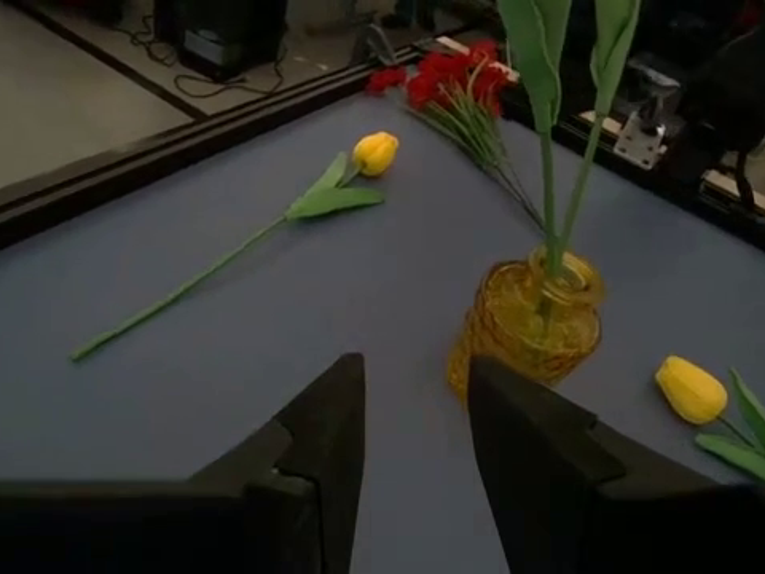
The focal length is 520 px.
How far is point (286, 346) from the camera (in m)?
0.323
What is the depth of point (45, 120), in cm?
184.8
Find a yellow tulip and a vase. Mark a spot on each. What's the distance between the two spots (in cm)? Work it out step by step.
Yellow tulip: at (695, 391), depth: about 35.5 cm
Vase: at (533, 324), depth: about 27.8 cm
Offset across the image: about 14.7 cm
Depth offset = 35.5 - 27.8 = 7.7 cm
Total distance = sqrt(offset across the image^2 + depth offset^2) = sqrt(14.7^2 + 7.7^2) = 16.6 cm
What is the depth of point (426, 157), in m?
0.543
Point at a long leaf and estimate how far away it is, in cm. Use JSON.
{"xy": [751, 461], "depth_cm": 34.2}
